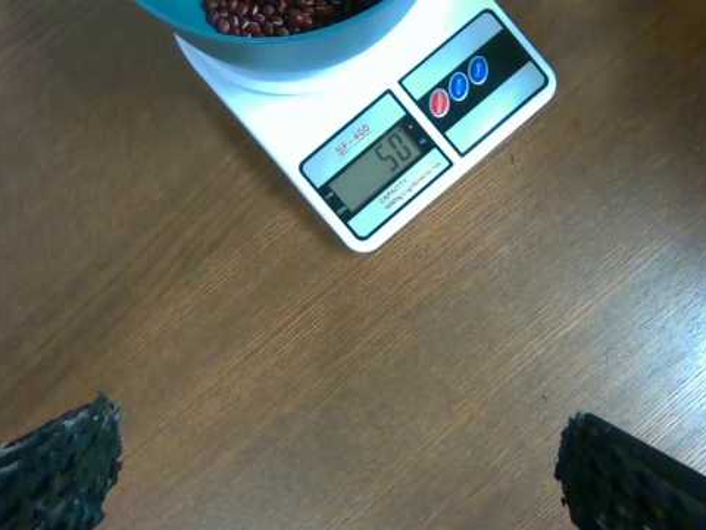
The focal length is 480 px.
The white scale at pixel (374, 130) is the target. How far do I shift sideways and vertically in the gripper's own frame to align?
The sideways and vertical offset from the gripper's axis to the white scale at pixel (374, 130) is 0.015 metres right and 0.023 metres up.
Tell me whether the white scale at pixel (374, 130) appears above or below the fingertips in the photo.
In the photo, the white scale at pixel (374, 130) is above the fingertips.
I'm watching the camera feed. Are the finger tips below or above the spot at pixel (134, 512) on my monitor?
The finger tips appear above the spot at pixel (134, 512) in the picture.
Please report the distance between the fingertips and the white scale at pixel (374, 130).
The white scale at pixel (374, 130) is 0.202 metres away.
